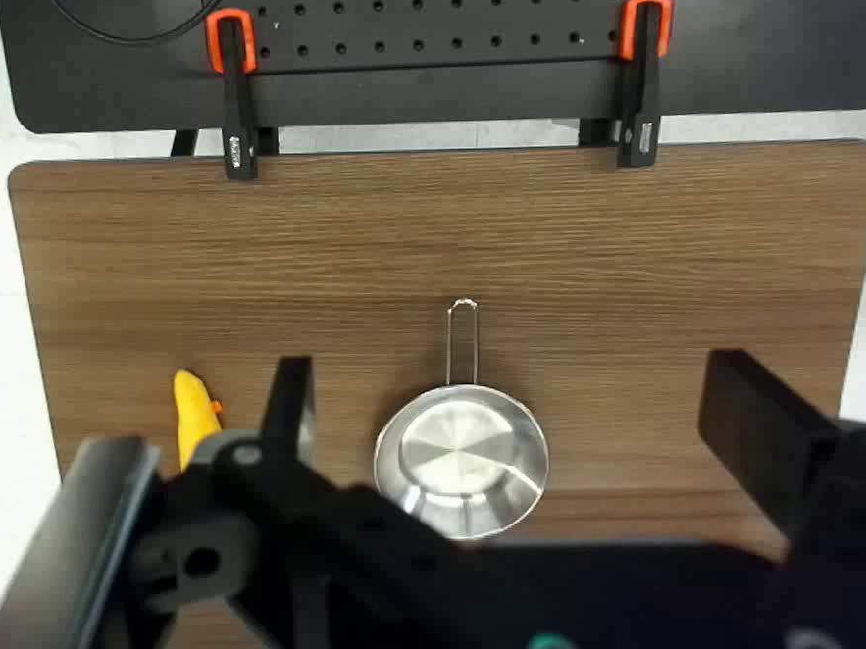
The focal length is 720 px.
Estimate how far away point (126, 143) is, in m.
1.097
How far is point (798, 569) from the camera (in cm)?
8.2
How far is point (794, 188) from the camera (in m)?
0.505
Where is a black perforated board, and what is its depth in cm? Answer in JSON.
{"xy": [359, 5], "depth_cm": 45.9}
